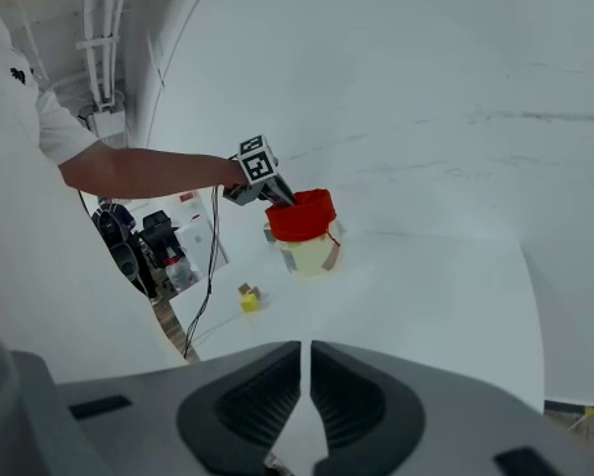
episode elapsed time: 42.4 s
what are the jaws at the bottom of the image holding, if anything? They don't appear to be holding anything.
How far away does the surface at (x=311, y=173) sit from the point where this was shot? 701 mm
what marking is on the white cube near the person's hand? It has black-and-white square fiducial-style markers on its faces.
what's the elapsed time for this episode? The elapsed time is 42.4 s.
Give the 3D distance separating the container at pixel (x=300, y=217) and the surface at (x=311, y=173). 314 mm
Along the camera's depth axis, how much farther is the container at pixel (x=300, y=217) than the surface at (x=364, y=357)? 376 mm
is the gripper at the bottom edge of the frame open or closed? nearly closed, small gap
